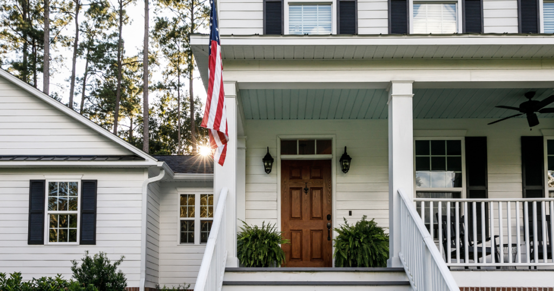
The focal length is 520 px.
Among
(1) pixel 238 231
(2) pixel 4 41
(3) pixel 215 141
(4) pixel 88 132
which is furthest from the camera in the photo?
(2) pixel 4 41

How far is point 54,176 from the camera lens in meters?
9.29

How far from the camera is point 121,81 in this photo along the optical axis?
2238 centimetres

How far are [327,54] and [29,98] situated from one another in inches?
247

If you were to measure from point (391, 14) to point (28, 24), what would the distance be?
59.2 ft

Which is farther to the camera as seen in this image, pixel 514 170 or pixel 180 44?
pixel 180 44

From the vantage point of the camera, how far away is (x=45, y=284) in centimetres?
786

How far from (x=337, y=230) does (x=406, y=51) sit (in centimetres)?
238

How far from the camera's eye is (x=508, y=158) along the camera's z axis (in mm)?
8055

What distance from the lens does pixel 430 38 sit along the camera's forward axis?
5570mm

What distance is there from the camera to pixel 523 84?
602 cm

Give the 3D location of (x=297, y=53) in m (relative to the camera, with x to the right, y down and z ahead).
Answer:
(0.23, -1.03, 5.82)

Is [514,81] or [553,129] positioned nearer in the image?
[514,81]

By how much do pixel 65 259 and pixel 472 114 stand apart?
285 inches

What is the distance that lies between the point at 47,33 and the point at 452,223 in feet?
53.0

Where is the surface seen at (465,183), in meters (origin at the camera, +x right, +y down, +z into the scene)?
(2.90, 0.59, 8.03)

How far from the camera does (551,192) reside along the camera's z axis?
805 cm

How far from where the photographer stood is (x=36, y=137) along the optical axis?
9414 mm

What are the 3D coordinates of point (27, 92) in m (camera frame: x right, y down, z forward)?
(-4.55, -0.97, 9.52)

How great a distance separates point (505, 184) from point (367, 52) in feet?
12.2

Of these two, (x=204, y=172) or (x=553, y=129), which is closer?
(x=553, y=129)

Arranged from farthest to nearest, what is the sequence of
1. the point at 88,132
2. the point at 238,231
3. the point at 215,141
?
the point at 88,132, the point at 238,231, the point at 215,141

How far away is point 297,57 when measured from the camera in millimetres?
5902
